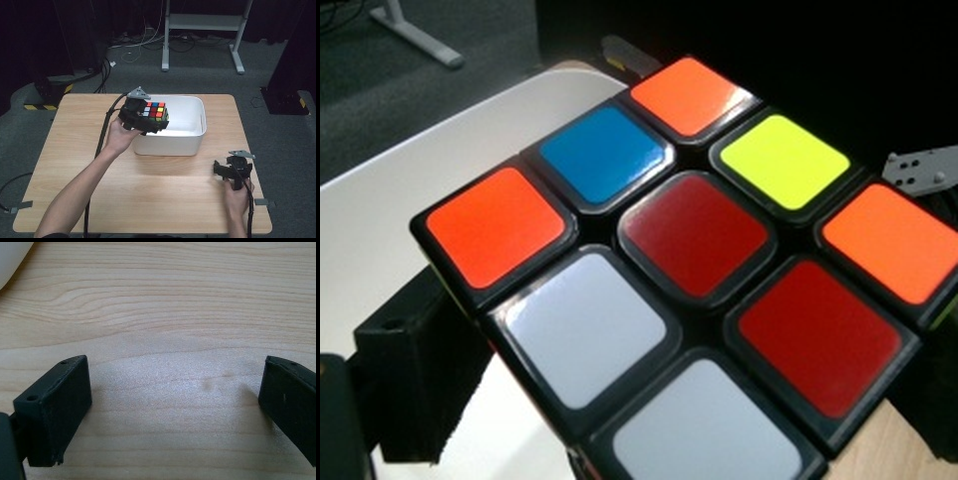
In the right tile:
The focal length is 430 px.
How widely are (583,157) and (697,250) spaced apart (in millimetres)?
20

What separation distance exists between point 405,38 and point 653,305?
197.6cm

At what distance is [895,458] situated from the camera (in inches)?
12.13

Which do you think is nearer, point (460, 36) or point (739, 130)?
point (739, 130)

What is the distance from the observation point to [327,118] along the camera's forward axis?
51.25 inches

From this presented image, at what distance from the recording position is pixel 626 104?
64mm

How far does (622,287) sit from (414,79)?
1.728 metres

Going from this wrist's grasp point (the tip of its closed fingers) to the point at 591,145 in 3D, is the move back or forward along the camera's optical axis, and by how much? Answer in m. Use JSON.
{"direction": "back", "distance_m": 0.054}

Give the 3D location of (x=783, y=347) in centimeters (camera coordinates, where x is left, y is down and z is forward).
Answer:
(-1.5, 1.1, 4.6)

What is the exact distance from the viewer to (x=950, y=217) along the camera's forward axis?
28.7 centimetres

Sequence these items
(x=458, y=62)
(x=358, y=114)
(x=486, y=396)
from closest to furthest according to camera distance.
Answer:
(x=486, y=396), (x=358, y=114), (x=458, y=62)

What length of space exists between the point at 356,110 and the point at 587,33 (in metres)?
0.792

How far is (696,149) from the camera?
60 millimetres

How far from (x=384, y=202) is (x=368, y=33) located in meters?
1.832

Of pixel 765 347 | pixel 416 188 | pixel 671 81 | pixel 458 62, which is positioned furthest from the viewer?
pixel 458 62

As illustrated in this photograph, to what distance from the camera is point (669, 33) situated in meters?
1.166

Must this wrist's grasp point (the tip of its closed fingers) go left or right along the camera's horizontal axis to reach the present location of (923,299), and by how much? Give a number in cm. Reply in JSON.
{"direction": "right", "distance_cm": 2.7}

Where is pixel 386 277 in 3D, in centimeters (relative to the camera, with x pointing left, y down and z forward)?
(15.2, 2.2, 25.4)

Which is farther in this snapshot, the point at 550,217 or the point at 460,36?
the point at 460,36

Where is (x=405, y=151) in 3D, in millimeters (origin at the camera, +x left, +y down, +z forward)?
(123, -46, 221)

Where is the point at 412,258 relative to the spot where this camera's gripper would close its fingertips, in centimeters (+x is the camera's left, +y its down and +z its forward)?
(14.7, 0.4, 15.1)

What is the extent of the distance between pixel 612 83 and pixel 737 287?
0.849 feet

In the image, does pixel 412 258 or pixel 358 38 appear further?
pixel 358 38

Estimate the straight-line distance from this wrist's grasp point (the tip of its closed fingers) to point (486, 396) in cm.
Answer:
22.5

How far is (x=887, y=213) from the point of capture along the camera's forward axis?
56 millimetres

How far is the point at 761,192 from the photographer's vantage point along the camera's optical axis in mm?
56

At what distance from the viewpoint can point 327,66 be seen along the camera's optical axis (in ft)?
4.795
